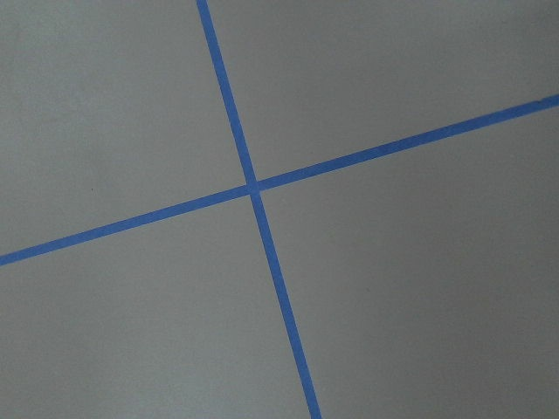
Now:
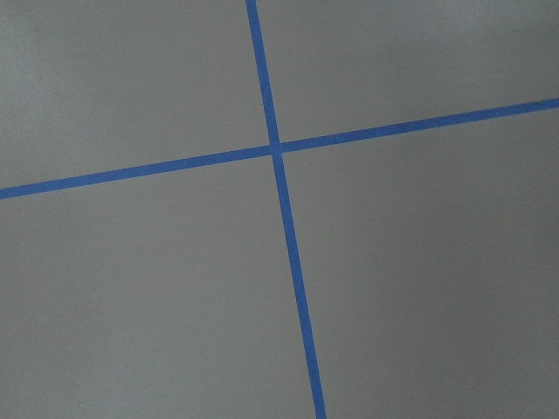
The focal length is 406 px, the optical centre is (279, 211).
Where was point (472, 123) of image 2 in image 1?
[463, 134]
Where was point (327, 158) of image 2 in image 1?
[308, 191]
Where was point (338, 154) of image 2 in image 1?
[318, 185]
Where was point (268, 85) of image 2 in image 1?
[238, 122]
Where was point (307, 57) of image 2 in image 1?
[276, 87]
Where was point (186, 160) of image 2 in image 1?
[166, 209]
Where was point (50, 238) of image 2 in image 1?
[51, 298]
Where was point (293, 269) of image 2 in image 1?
[284, 310]
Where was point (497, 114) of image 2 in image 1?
[492, 121]
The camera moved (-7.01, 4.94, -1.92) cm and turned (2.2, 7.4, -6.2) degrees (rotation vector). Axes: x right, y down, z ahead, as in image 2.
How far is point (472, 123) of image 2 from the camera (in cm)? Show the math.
In image 1: (463, 134)
Lens distortion: small
Corrected for the turn = (463, 134) rotated by (-2.2, -7.4, 6.2) degrees = (408, 170)
Parallax in x = 408 - 472 = -64 px
Pixels from centre = 408 - 279 = 129 px
Depth = (focal length · move right - pixels from centre · move ahead) / parallax = (406 · (-7.01) - 129 · (-1.92)) / (-64) = (-2846.06 - (-247.68)) / (-64) = -2598.38 / (-64) = 40.6 cm
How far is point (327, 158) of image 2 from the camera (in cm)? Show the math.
In image 1: (308, 191)
Lens distortion: small
Corrected for the turn = (308, 191) rotated by (-2.2, -7.4, 6.2) degrees = (257, 207)
Parallax in x = 257 - 327 = -70 px
Pixels from centre = 257 - 279 = -22 px
Depth = (focal length · move right - pixels from centre · move ahead) / parallax = (406 · (-7.01) - (-22) · (-1.92)) / (-70) = (-2846.06 - 42.24) / (-70) = -2888.3 / (-70) = 41.3 cm
